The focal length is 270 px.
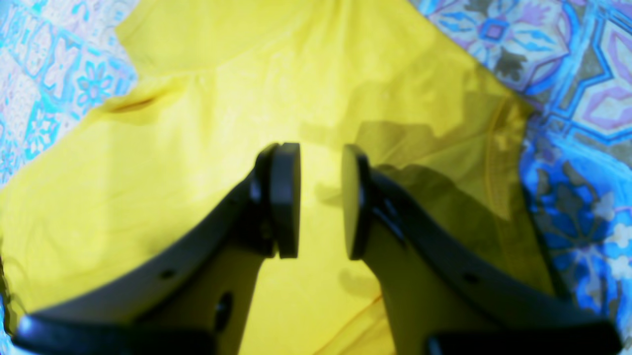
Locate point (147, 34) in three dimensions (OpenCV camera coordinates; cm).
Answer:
(-17.7, -15.0, 28.0)

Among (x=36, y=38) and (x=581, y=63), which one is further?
(x=36, y=38)

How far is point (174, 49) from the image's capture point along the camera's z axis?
0.866 ft

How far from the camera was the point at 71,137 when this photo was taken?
0.314 metres

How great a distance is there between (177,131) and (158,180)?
0.051 meters

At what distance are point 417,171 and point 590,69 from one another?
0.349ft

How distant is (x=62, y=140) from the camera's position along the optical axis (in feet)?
1.049

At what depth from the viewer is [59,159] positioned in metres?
0.319

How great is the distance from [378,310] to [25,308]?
423mm

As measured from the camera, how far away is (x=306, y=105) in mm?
208

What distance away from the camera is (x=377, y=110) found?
0.188 m

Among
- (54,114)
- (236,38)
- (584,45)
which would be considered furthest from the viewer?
(54,114)

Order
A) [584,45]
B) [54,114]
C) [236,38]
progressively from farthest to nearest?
[54,114], [236,38], [584,45]

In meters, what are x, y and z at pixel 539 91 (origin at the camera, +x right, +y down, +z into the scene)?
(0.129, -0.050, 0.155)

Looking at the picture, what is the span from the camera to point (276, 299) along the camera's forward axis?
0.672 ft

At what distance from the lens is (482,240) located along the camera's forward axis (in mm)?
160

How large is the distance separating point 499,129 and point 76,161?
411mm

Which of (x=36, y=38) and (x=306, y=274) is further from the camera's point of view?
(x=36, y=38)

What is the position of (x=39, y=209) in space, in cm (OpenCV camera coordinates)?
(-33.9, 3.9, 32.5)

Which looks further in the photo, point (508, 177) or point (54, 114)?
point (54, 114)

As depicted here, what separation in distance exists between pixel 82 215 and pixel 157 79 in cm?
17.3

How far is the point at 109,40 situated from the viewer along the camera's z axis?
0.991ft

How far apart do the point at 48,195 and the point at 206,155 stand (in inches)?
9.56
